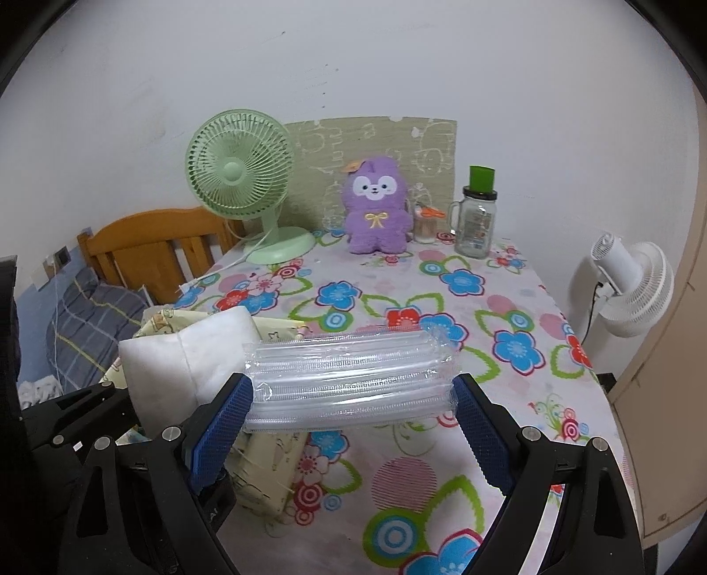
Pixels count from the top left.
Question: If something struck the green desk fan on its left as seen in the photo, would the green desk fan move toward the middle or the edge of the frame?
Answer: the middle

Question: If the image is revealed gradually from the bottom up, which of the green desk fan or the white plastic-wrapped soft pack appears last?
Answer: the green desk fan

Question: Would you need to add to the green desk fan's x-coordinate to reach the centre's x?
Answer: yes

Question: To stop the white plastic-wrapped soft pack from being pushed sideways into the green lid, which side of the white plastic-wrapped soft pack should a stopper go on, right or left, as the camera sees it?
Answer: right

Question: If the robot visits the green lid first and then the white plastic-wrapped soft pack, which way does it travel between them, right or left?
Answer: left

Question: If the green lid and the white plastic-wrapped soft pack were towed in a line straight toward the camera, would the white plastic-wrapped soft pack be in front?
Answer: yes

